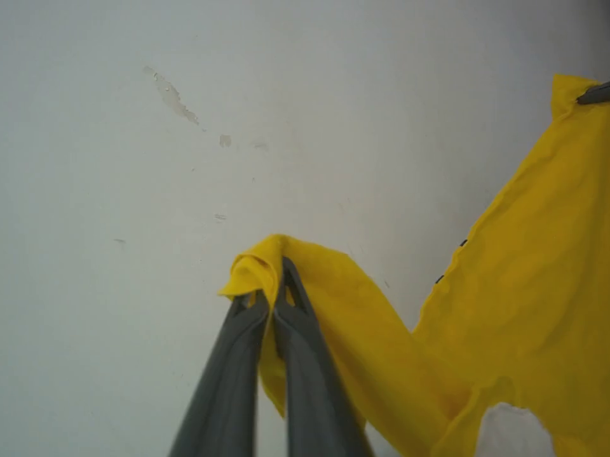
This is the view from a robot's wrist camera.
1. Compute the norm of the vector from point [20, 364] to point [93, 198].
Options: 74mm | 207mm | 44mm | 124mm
207mm
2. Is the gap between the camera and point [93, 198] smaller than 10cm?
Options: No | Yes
No
